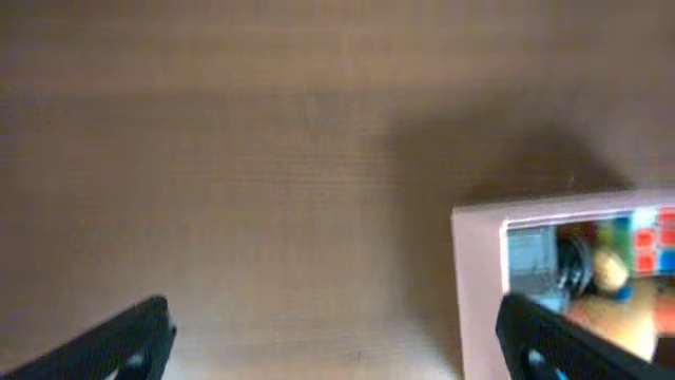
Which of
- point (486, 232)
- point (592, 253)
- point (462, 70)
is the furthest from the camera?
point (462, 70)

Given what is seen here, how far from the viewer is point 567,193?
0.335 meters

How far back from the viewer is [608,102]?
13.04 inches

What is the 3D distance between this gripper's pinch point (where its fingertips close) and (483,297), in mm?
217

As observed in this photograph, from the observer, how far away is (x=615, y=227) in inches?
11.24

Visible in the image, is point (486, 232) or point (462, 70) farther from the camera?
point (462, 70)

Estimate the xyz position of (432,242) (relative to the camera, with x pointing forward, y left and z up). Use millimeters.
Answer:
(339, -93, -51)

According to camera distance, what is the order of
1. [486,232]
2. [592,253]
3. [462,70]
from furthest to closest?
[462,70] → [592,253] → [486,232]

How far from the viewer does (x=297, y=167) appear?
338mm

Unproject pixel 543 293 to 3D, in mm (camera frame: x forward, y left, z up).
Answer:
(266, -160, -81)

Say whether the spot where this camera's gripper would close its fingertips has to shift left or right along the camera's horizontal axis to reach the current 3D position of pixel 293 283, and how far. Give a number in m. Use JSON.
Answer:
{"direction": "left", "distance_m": 0.044}

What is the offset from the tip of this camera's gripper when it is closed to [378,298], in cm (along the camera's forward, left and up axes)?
(24.6, -4.0, -7.3)

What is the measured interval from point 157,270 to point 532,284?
13.50 inches

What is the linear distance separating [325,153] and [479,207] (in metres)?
0.160

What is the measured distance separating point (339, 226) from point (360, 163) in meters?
0.066

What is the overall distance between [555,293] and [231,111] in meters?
0.326

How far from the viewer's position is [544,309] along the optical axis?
0.079 metres

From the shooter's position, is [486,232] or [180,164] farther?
[180,164]

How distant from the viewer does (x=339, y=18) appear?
333mm

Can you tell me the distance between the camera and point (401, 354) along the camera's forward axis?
1.125ft

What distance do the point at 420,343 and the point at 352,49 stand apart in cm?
29.9

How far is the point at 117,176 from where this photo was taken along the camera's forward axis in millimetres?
340

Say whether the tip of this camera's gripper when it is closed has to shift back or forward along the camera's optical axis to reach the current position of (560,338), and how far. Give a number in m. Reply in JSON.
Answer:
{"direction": "back", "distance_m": 0.026}

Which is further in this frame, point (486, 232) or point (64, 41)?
point (64, 41)

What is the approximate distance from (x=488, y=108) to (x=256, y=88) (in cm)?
22.8

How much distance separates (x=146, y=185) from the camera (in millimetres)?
340

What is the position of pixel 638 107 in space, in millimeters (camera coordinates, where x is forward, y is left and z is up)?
(331, -293, 82)
